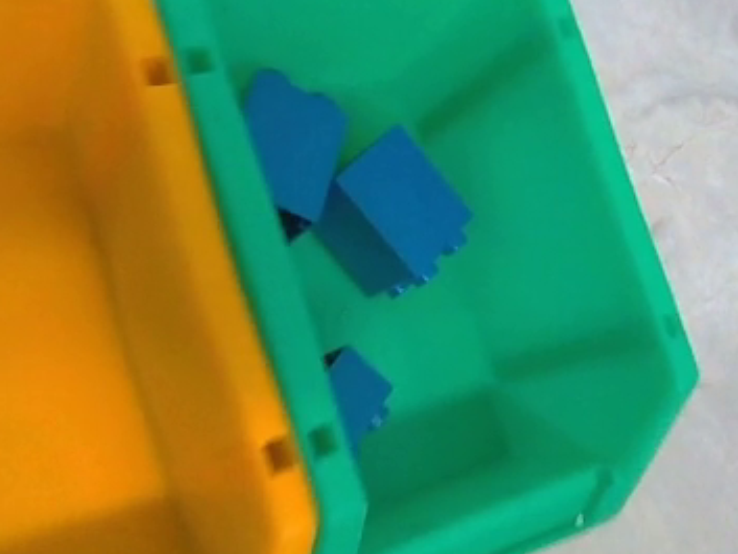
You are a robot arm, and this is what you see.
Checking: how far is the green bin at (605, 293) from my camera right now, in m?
It's roughly 0.243 m from the lens.

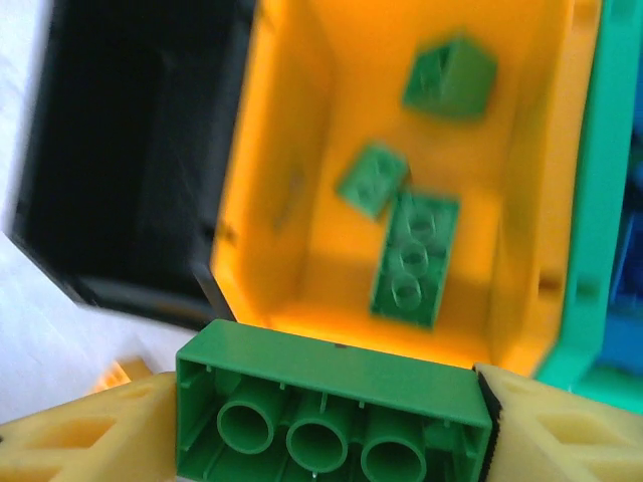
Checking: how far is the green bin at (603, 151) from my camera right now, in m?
It's roughly 0.119 m from the lens.

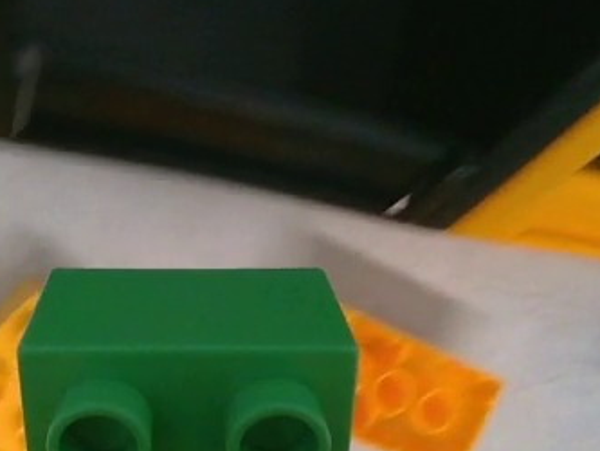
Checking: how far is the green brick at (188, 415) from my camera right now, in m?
It's roughly 0.067 m from the lens.

